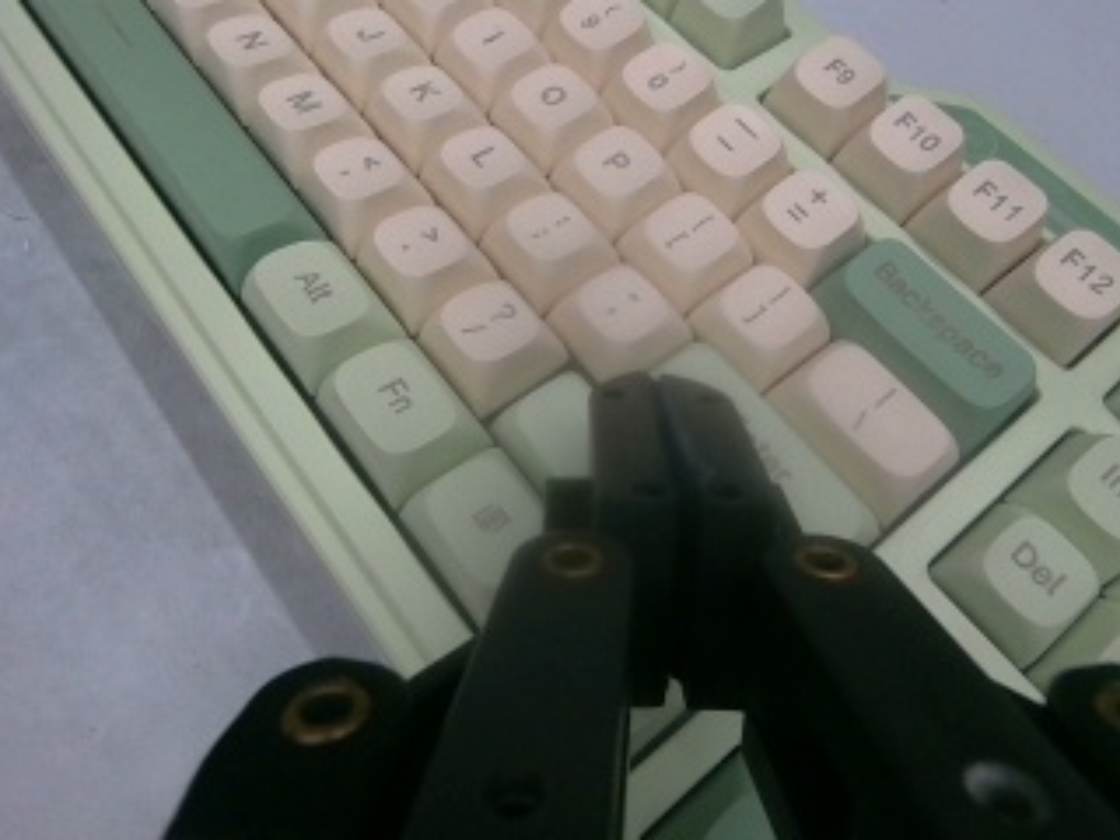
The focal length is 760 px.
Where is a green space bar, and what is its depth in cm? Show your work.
Location: (239, 208)
Endpoints: (130, 151), (213, 92)
Size in the image = √((213 − 130)² + (151 − 92)²) = 102 px
Actual size ≈ 1.8 cm
Distance from the camera = focal length × actual size ÷ size in the image = 760 × 1.8 ÷ 102 = 13.4 cm
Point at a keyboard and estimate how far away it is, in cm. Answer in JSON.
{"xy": [453, 204], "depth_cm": 13.1}
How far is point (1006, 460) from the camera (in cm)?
12.0
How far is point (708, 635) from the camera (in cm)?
7.8
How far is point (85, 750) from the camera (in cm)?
11.0
